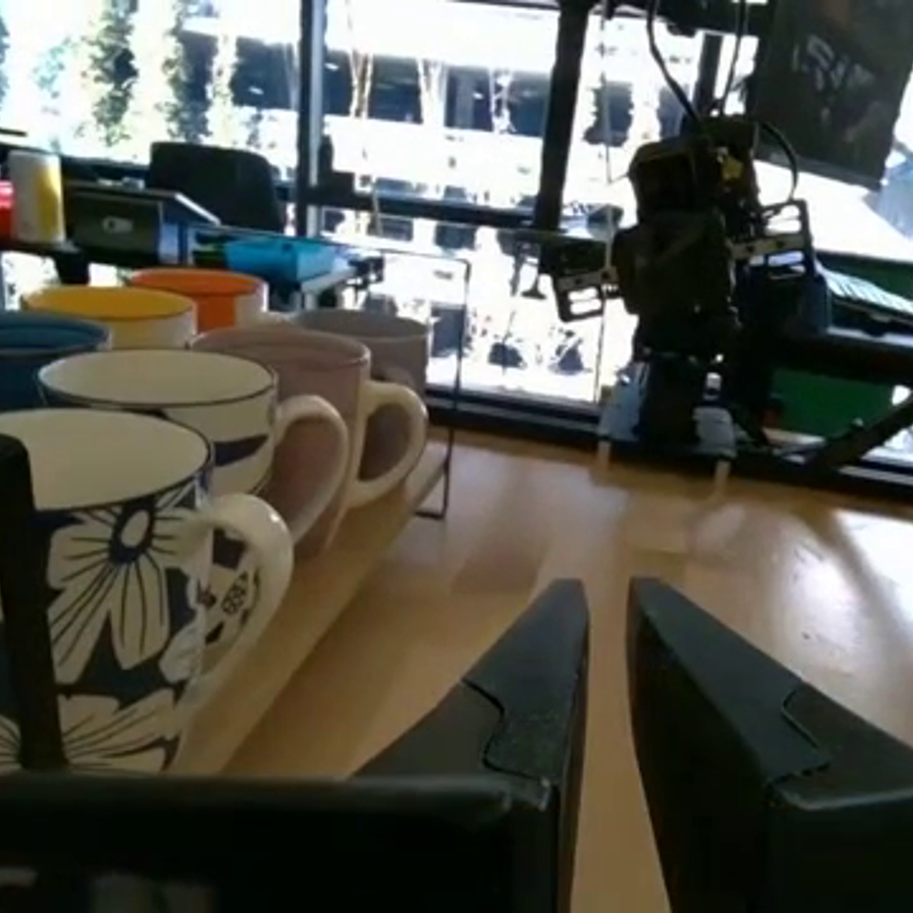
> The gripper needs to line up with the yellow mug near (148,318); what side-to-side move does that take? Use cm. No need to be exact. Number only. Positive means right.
-21
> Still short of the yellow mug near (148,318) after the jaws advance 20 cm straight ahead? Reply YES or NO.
YES
